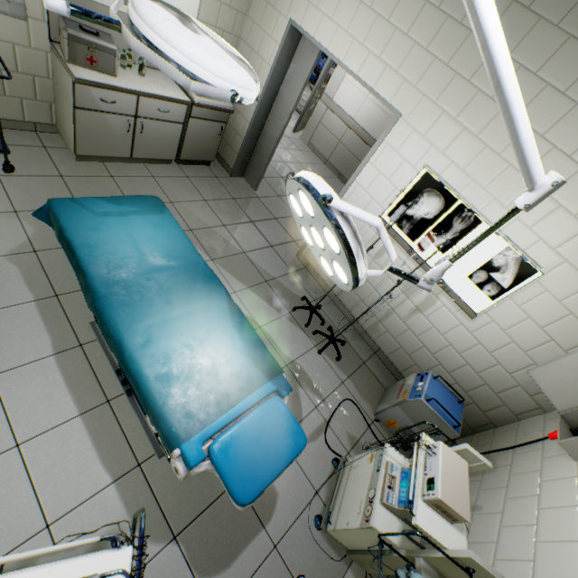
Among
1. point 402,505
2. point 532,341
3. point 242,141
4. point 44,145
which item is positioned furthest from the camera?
point 242,141

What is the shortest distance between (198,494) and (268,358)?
3.64 feet

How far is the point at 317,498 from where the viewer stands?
7.80ft

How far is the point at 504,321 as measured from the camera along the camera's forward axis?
274 cm

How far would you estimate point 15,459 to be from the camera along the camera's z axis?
1.72 meters

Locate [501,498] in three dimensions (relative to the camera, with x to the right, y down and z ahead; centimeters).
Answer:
(162, 160, 220)

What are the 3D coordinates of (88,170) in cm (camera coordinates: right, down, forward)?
(-233, -138, 337)

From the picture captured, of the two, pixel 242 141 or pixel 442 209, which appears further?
pixel 242 141

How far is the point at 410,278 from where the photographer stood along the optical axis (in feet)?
4.39

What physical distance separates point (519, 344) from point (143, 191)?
4410 mm

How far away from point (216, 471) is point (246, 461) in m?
0.15

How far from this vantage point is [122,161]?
12.1 feet

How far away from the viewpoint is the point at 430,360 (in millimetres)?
3332

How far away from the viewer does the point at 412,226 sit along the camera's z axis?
9.75 feet

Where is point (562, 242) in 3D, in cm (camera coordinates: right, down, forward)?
(220, -38, 233)

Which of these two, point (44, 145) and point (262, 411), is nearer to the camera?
point (262, 411)

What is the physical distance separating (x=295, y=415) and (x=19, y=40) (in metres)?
4.41

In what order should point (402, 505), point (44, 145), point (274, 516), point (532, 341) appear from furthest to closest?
point (44, 145), point (532, 341), point (274, 516), point (402, 505)

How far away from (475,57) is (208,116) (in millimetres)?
3044

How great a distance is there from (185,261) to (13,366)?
4.44ft

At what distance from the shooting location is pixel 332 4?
3.01 metres

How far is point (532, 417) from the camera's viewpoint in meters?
2.79

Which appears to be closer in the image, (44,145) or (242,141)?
(44,145)
